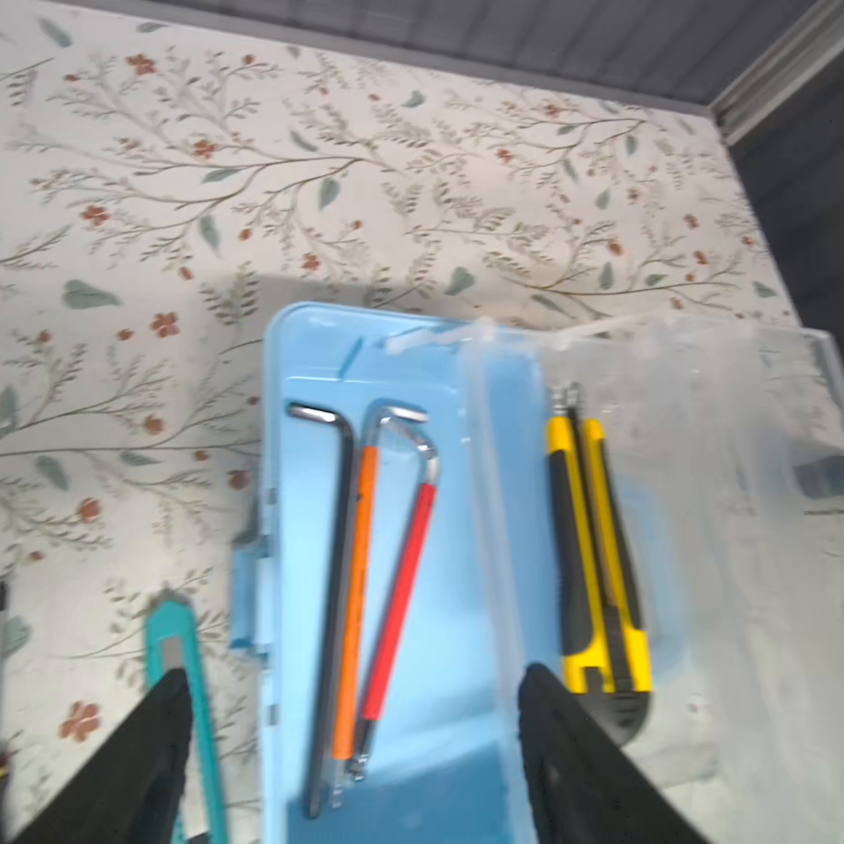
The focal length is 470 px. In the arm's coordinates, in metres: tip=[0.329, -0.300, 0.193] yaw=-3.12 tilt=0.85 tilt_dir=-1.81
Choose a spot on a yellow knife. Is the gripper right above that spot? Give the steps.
Yellow knife: at (596, 555)
Spot straight below the gripper: (273, 653)
Error right in the picture ≈ 0.150 m
Error up in the picture ≈ 0.037 m
Picture right, in the arm's axes = (cos(yaw), sin(yaw)) = (cos(-3.12), sin(-3.12)) = (-1.000, -0.022)
Picture up, in the arm's axes = (-sin(yaw), cos(yaw)) = (0.022, -1.000)
Move = error right × picture right + error up × picture up = 0.150 × (-1.000, -0.022) + 0.037 × (0.022, -1.000) = (-0.149, -0.040) m
New position = tip + move = (0.329, -0.300) + (-0.149, -0.040) = (0.180, -0.340) m
Length of the move = √((-0.149)² + (-0.040)²) = 0.154 m
Lined up (within 0.02 m)? 0.154 ≥ 0.02, so no
